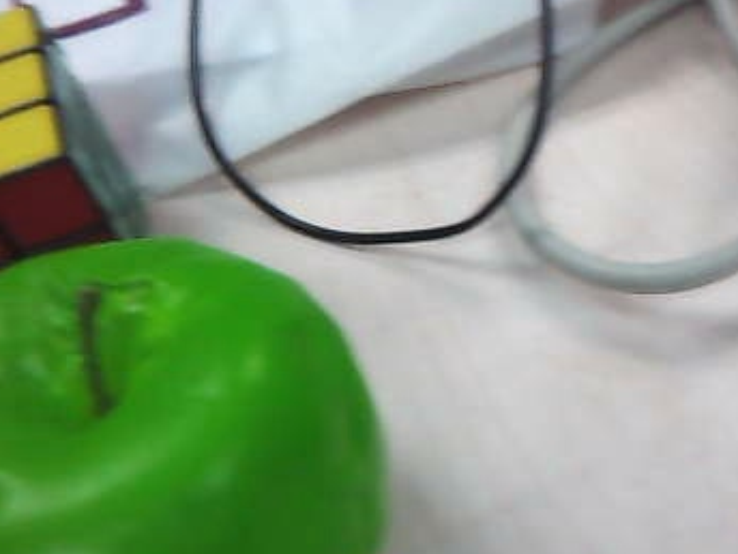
> Can you estimate how far the apple @ (121, 488) is from the point at (440, 288) (centimeters)?
11.6 centimetres
> how far past the apple @ (121, 488) is the point at (303, 301), depth-wise
[centimeters]
2.7 centimetres
> How much distance separates the camera from the point at (483, 488) (centimeters)?
19.6 centimetres
> From where this photo was taken, how far away is the point at (18, 546) (centimeters)?
13.1 centimetres
> Tell me the distance from the viewpoint to the point at (440, 288). [centimeters]
23.4 centimetres
> Between the point at (490, 359) and the point at (483, 488), what's the distance (centimeters)?
3.3 centimetres
> whether the point at (481, 209) is farther from the viewer than the point at (48, 308)
yes
